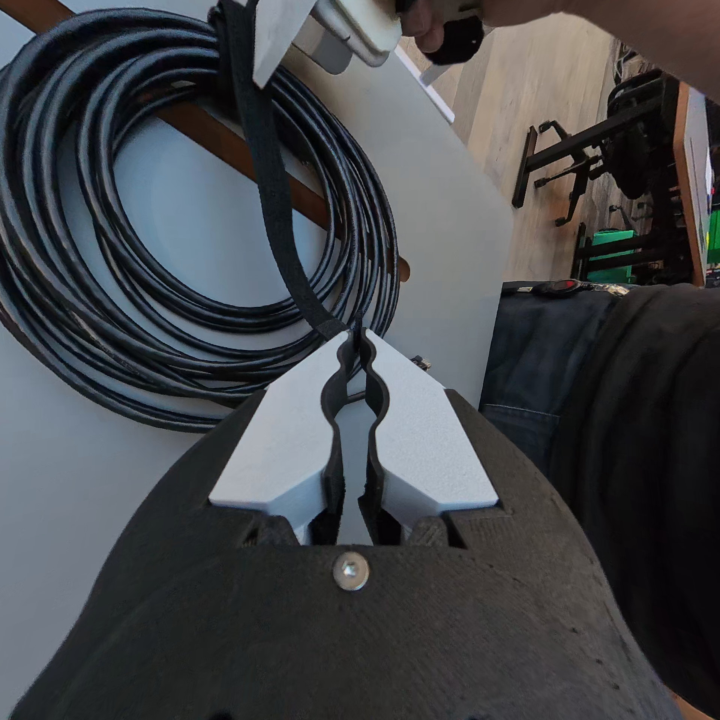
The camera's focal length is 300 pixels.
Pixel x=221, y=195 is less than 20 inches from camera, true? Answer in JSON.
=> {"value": true}
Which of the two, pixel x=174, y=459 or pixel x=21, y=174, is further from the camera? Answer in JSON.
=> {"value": "pixel x=174, y=459"}
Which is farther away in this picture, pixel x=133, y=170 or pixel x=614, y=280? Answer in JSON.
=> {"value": "pixel x=614, y=280"}
